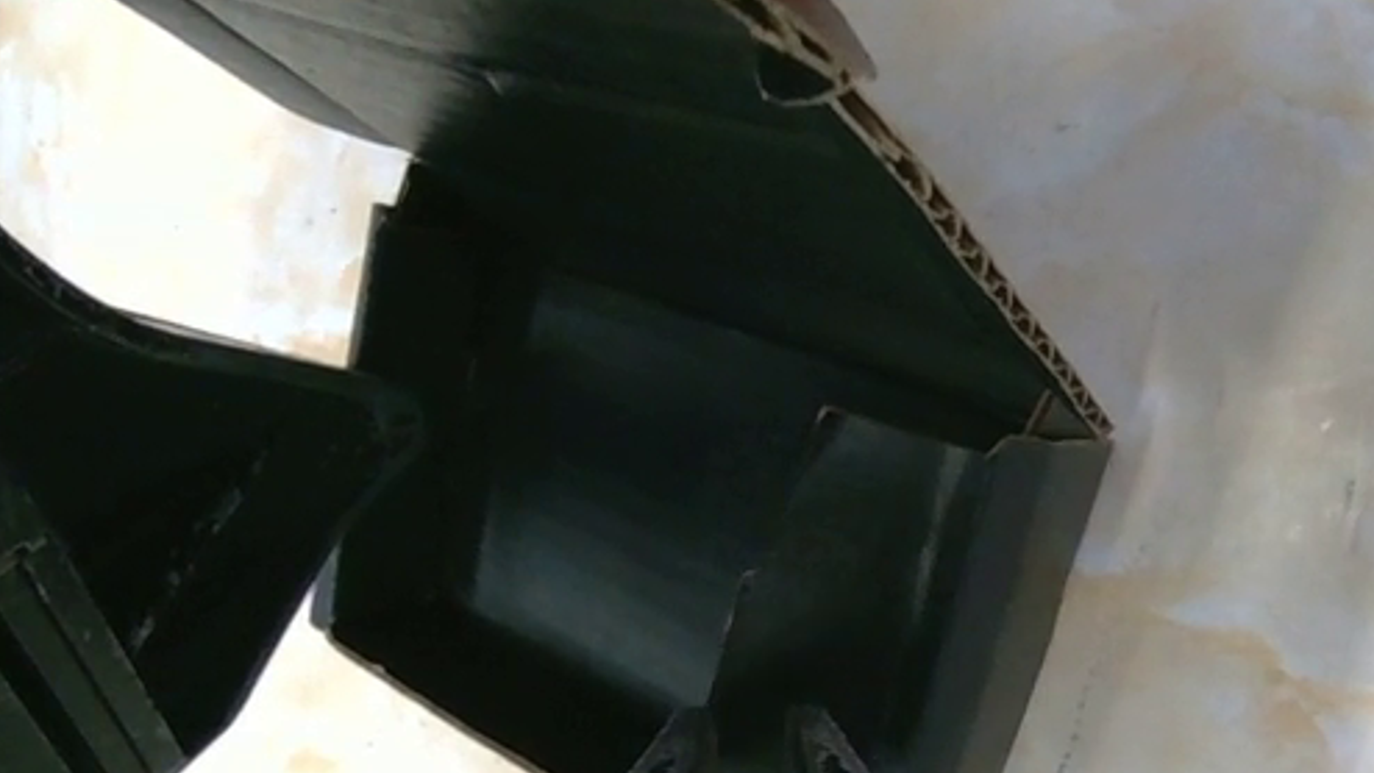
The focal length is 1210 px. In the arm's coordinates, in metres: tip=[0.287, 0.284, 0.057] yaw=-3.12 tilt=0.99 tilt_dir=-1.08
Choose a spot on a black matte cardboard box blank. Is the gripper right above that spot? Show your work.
Black matte cardboard box blank: at (746, 496)
Going straight down, the gripper lands at: (918, 694)
Error right in the picture ≈ -0.030 m
Error up in the picture ≈ 0.031 m
Picture right, in the arm's axes = (cos(yaw), sin(yaw)) = (cos(-3.12), sin(-3.12)) = (-1.000, -0.022)
Picture up, in the arm's axes = (-sin(yaw), cos(yaw)) = (0.022, -1.000)
Move = error right · picture right + error up · picture up = -0.030 · (-1.000, -0.022) + 0.031 · (0.022, -1.000) = (0.031, -0.030) m
New position = tip + move = (0.287, 0.284) + (0.031, -0.030) = (0.318, 0.254) m
Length of the move = √(0.031² + (-0.030)²) = 0.043 m
Lined up (within 0.02 m)? 0.043 ≥ 0.02, so no
